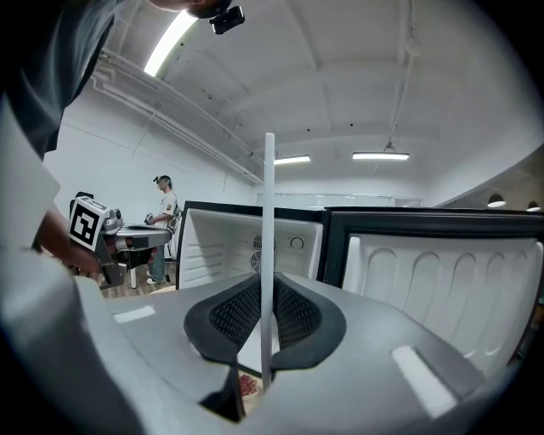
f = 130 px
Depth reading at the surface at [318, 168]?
~14.0 ft
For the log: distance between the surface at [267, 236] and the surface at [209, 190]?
~12.6 ft
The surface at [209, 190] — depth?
~11.3 ft
